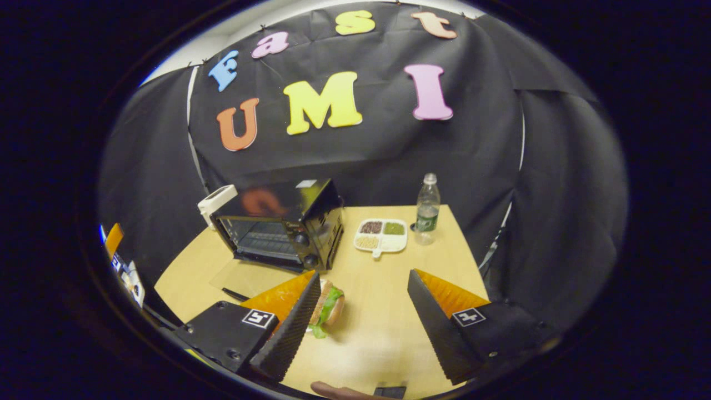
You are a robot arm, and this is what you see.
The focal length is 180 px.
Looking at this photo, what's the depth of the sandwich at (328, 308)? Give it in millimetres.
244
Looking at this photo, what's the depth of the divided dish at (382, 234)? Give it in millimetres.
555
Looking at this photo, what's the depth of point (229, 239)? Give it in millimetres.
477
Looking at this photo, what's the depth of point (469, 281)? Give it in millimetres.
338
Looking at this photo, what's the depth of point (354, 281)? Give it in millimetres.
406
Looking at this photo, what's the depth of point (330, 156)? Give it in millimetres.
751
